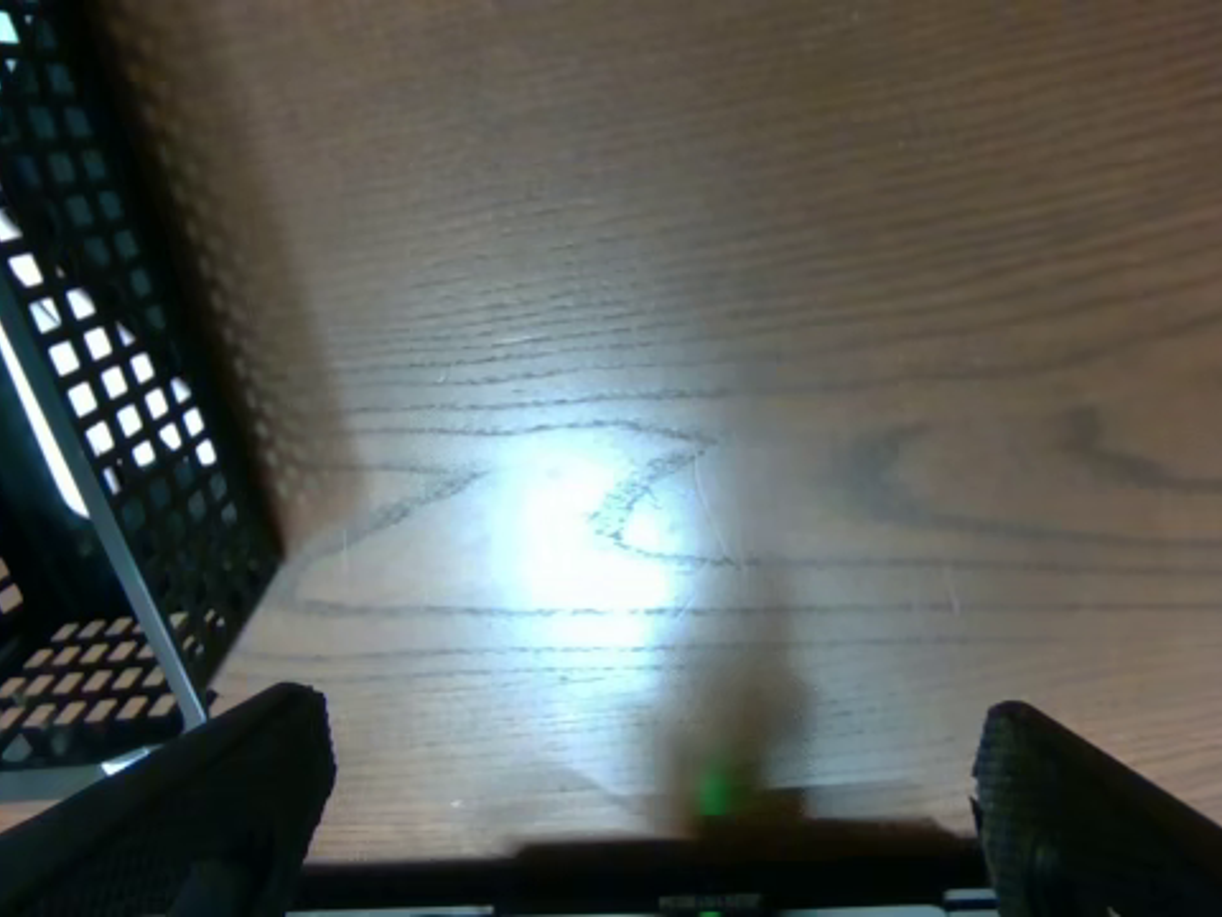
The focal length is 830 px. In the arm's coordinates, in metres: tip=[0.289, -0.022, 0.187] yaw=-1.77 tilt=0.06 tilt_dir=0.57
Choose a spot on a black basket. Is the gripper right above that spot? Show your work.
Black basket: at (39, 622)
Where the gripper would land: (677, 336)
Gap right in the picture ≈ -0.254 m
Gap up in the picture ≈ -0.119 m
Picture right, in the arm's axes = (cos(yaw), sin(yaw)) = (cos(-1.77), sin(-1.77)) = (-0.198, -0.980)
Picture up, in the arm's axes = (-sin(yaw), cos(yaw)) = (0.980, -0.198)
Move = gap right × picture right + gap up × picture up = -0.254 × (-0.198, -0.980) + (-0.119) × (0.980, -0.198) = (-0.066, 0.272) m
Target = tip + move = (0.289, -0.022) + (-0.066, 0.272) = (0.223, 0.250) m
Length of the move = √((-0.066)² + 0.272²) = 0.280 m
Lined up (within 0.02 m)? 0.280 ≥ 0.02, so no
